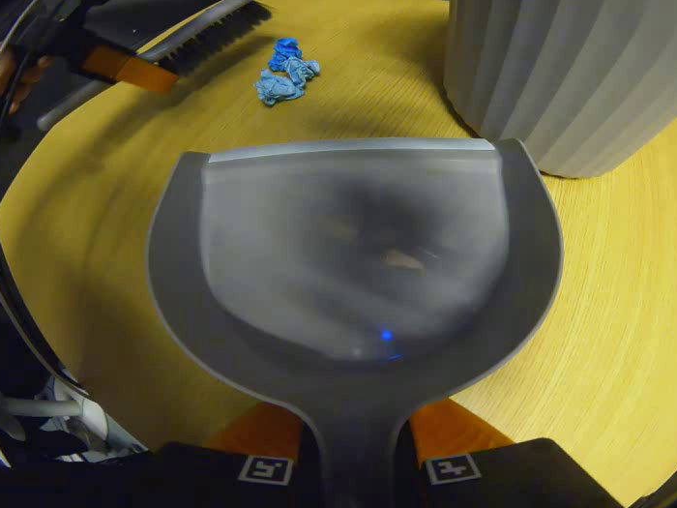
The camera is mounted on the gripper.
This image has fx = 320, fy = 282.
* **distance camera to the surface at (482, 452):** 0.065 m
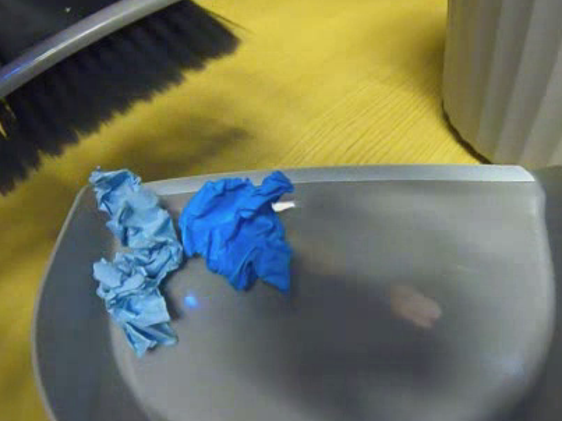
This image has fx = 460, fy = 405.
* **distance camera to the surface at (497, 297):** 0.156 m
